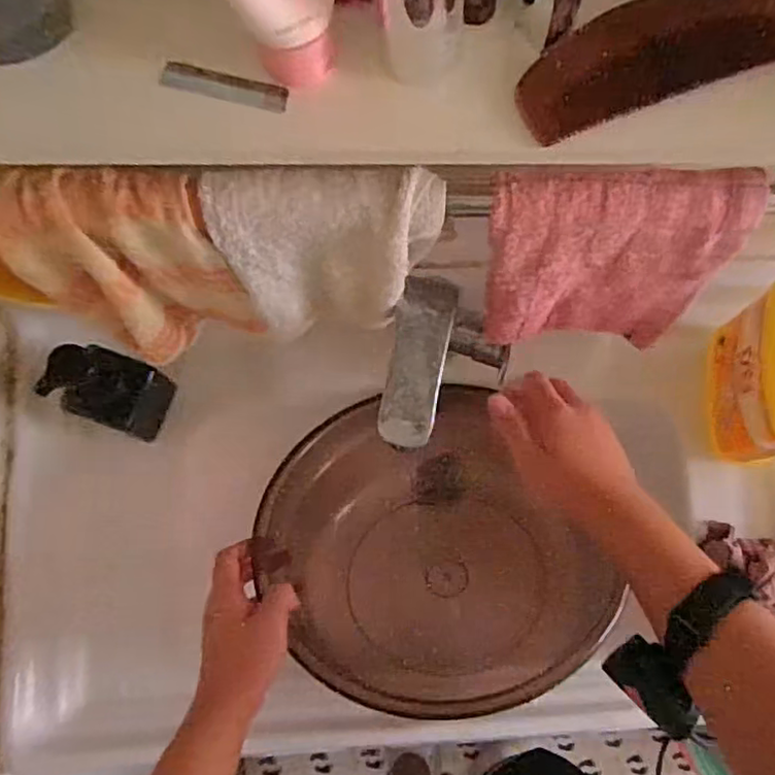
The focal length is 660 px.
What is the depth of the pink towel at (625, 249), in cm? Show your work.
Edges: (489, 213), (765, 213)
True size ≈ 20.1 cm
Apparent size = 765 - 489 = 276 px
Depth = focal length · true size / apparent size = 660 · 20.1 / 276 = 48.1 cm
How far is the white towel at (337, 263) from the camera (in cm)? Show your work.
Edges: (204, 220), (445, 220)
True size ≈ 16.0 cm
Apparent size = 445 - 204 = 241 px
Depth = focal length · true size / apparent size = 660 · 16.0 / 241 = 43.8 cm
